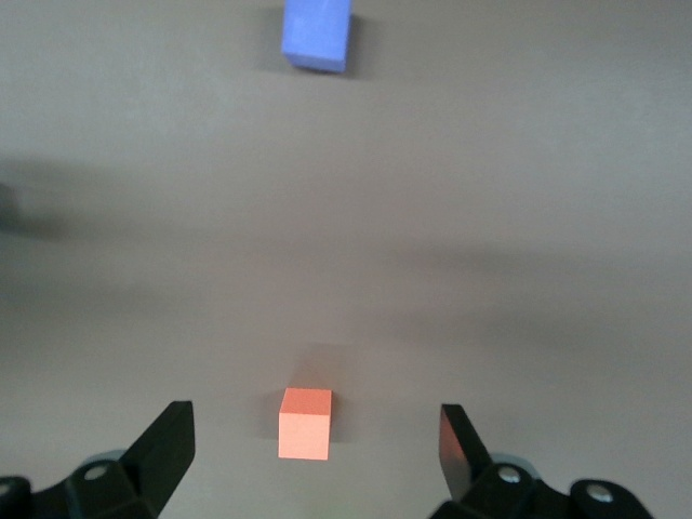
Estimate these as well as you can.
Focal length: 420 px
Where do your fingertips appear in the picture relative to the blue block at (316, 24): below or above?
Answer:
below
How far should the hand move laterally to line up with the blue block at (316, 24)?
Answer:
0.7 inches to the left
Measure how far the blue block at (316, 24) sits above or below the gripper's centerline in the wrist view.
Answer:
10.0 inches up
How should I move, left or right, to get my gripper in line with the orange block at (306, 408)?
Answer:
left
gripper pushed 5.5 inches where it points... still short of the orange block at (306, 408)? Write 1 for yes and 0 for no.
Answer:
1
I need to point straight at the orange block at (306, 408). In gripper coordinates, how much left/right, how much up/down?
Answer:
1.5 inches to the left, 6.2 inches down
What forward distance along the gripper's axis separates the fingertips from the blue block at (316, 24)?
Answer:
10.2 inches
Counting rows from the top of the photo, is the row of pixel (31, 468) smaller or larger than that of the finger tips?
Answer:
larger
